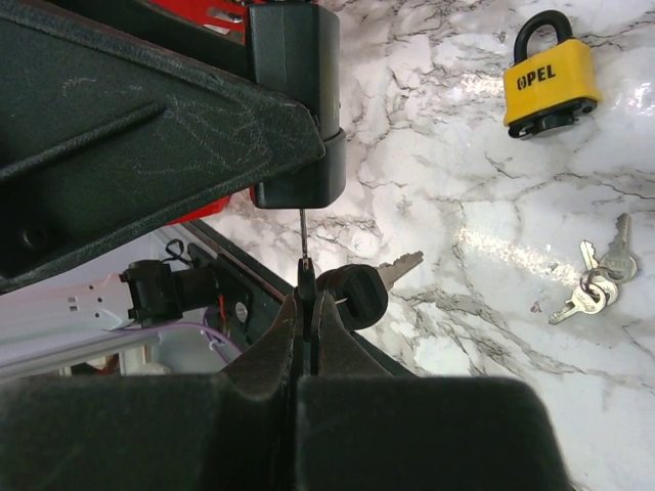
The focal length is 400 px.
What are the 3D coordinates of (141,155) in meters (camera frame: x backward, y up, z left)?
(-0.092, 0.021, 0.043)

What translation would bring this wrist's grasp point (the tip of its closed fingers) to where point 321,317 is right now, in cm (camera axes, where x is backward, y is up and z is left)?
(3.5, 0.0, -0.4)

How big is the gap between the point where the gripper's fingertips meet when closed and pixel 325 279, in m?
0.029

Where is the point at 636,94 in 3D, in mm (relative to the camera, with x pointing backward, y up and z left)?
(-217, 84, -168)

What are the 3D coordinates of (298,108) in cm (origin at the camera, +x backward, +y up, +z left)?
(-8.9, 3.1, 0.7)

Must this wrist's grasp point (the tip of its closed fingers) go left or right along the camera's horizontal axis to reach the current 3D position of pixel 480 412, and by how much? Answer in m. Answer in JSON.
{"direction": "right", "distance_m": 0.018}

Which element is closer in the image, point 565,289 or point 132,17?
point 132,17

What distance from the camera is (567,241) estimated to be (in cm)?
25.3

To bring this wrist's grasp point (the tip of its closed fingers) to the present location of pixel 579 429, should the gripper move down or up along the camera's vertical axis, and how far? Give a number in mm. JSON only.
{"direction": "down", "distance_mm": 100}

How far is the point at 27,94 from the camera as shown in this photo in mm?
85

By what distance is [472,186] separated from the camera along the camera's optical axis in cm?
29.6

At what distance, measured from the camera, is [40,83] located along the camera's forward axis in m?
0.085

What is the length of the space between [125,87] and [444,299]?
0.288 metres

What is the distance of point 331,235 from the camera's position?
0.420m

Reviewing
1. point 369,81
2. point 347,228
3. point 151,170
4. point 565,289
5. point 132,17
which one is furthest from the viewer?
point 347,228

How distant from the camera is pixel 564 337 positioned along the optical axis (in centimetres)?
26.2

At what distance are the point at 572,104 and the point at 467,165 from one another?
87 mm

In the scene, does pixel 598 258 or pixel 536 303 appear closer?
pixel 598 258

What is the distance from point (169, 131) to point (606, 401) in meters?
0.290

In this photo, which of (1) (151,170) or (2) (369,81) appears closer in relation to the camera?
(1) (151,170)

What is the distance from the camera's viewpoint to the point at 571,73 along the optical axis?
215 mm

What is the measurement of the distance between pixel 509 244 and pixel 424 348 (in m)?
0.121

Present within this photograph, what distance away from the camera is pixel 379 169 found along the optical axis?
0.360 metres

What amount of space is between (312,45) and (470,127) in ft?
0.755

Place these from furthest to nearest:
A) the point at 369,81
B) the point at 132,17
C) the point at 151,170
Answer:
the point at 369,81, the point at 132,17, the point at 151,170

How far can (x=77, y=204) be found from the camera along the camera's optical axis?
96 millimetres

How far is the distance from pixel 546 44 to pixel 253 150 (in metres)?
0.240
